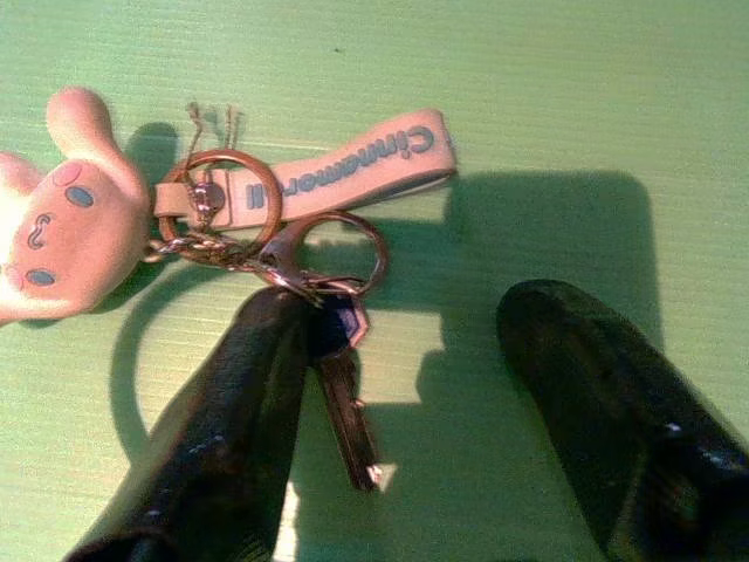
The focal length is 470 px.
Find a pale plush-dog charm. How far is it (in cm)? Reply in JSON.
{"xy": [74, 223], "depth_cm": 8.8}
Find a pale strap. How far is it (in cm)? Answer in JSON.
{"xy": [404, 155], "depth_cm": 10.0}
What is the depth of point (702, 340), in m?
0.102
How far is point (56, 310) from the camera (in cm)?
8.8
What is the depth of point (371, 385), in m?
0.105
